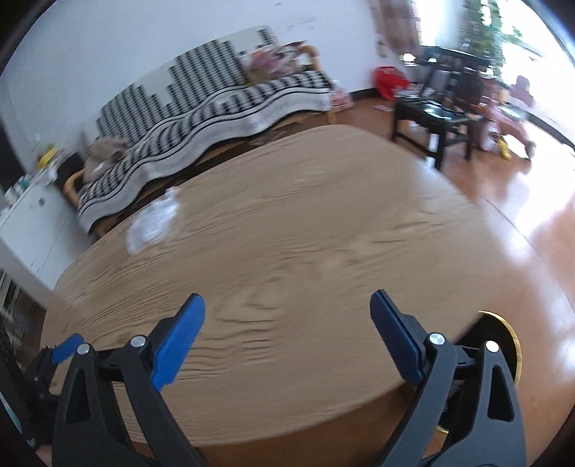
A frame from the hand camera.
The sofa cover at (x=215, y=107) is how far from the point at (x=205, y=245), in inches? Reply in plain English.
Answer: The Euclidean distance from the point at (x=205, y=245) to the sofa cover at (x=215, y=107) measures 36.4 in.
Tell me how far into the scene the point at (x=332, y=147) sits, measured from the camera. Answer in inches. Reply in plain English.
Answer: The range from the camera to the point at (x=332, y=147) is 16.9 in.
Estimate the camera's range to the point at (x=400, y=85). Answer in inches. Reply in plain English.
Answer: The point at (x=400, y=85) lies at roughly 61.5 in from the camera.
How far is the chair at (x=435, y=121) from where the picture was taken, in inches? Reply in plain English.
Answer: The distance from the camera to the chair at (x=435, y=121) is 31.1 in.
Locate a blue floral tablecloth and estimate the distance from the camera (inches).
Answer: I can't see the blue floral tablecloth here.
